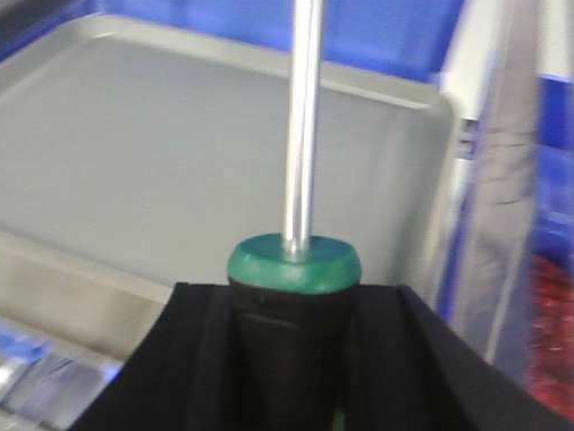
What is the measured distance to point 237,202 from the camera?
35.7 centimetres

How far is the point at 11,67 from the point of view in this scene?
1.434ft

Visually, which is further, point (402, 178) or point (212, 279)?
point (402, 178)

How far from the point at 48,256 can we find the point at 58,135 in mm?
119

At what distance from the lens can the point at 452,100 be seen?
42.5 centimetres

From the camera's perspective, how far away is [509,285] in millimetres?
307

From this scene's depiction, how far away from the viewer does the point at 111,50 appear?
0.48 m

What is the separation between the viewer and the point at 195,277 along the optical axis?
31.5 centimetres

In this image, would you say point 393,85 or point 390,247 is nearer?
point 390,247

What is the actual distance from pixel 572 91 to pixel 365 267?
320 millimetres

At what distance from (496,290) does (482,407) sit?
24.8cm

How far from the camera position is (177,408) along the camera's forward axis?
0.258 feet

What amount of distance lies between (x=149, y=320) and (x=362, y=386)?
21.2cm

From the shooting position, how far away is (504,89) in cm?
43.2

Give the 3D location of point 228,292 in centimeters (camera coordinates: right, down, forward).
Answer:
(-1.1, 1.4, 10.8)

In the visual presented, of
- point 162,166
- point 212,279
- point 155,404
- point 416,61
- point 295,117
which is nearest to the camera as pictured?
point 155,404

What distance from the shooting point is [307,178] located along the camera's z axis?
0.372 ft

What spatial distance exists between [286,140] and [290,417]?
0.31 metres

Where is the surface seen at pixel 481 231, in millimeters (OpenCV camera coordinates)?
(114, 9, 330)

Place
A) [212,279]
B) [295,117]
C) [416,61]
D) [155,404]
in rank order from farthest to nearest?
[416,61], [212,279], [295,117], [155,404]

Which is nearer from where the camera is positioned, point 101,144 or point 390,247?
point 390,247

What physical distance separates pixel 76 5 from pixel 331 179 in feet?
1.27

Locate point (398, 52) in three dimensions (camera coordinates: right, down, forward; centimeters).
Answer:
(8.7, -12.7, 42.9)
